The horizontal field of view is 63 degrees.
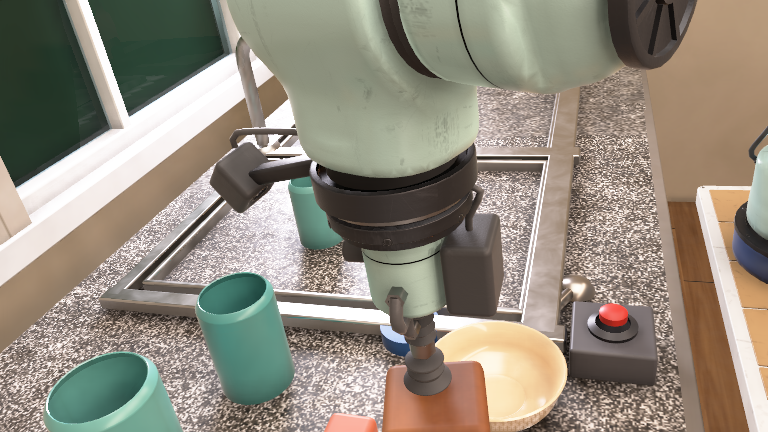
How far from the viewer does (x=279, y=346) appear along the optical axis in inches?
28.91

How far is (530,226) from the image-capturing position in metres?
0.998

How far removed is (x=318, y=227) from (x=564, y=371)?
47.4 centimetres

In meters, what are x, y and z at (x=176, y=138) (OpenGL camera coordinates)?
(-0.502, 0.187, -1.532)

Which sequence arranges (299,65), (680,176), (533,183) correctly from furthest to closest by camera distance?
(680,176) → (533,183) → (299,65)

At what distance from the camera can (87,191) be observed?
4.157 feet

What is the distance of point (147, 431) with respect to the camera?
0.558 meters

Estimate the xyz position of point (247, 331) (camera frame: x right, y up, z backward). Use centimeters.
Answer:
(-14.9, -12.6, -69.3)

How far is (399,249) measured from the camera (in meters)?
0.253

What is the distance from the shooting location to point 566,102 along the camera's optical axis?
1.360 metres

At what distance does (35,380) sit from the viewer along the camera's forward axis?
0.832m

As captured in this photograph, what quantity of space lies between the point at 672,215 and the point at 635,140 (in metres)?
1.565

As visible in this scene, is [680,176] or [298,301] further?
[680,176]

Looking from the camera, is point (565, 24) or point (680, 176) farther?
point (680, 176)

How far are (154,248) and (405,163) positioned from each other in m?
0.910

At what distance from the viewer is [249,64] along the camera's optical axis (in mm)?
1267

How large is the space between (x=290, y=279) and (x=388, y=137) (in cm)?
76.1

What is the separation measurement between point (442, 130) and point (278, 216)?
93.5cm

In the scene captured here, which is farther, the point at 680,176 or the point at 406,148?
the point at 680,176

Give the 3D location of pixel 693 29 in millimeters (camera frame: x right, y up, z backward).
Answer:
(1140, 687, -2334)

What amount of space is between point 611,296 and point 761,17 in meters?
1.945

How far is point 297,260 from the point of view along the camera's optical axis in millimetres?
1002

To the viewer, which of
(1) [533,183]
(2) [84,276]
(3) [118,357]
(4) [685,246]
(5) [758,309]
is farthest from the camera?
(4) [685,246]
